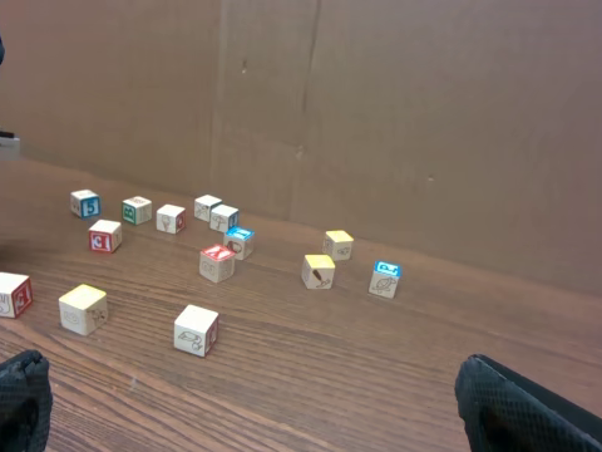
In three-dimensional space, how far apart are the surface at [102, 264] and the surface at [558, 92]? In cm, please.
58.3cm.
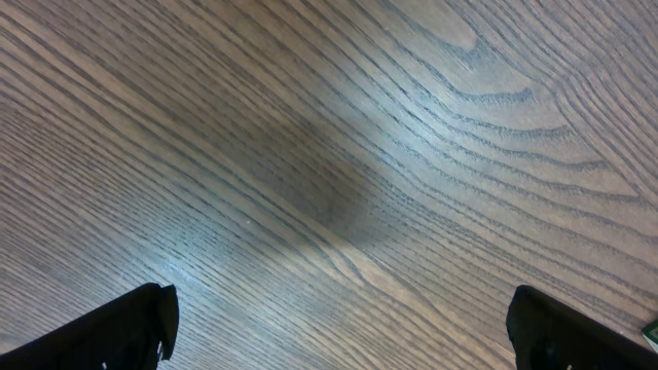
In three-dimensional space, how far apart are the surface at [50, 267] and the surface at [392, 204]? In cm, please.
19.4cm.
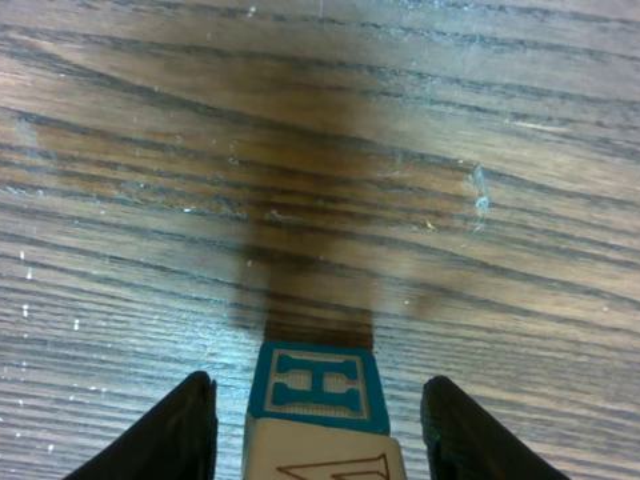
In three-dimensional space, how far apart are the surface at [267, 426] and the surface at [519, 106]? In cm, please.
8.7cm.
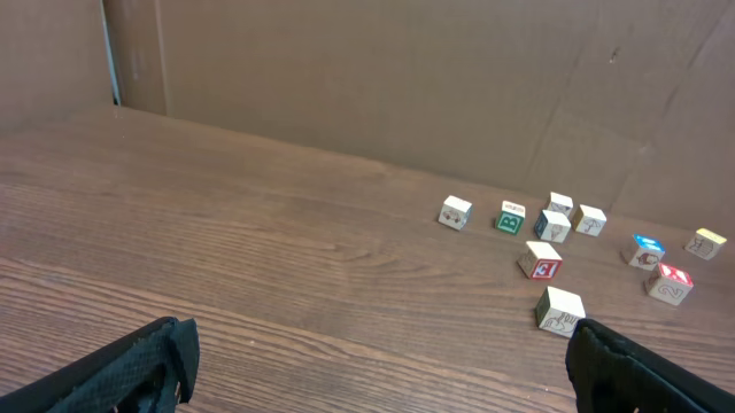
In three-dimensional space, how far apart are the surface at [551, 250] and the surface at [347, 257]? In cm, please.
22.2cm.
